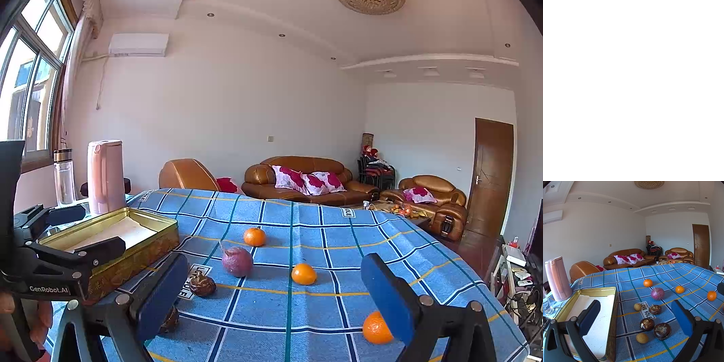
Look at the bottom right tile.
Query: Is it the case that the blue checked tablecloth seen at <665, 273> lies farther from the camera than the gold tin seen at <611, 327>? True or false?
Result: True
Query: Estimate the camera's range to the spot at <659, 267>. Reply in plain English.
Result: It's about 21.8 inches away.
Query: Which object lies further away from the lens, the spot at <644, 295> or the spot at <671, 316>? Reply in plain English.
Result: That's the spot at <644, 295>.
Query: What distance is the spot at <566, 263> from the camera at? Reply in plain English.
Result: Roughly 71.9 inches.
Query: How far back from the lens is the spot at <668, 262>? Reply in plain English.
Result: Approximately 82.4 inches.
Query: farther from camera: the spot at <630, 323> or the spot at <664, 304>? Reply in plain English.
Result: It's the spot at <664, 304>.
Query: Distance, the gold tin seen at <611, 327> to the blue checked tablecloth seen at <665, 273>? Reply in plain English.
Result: It's about 18.1 inches.
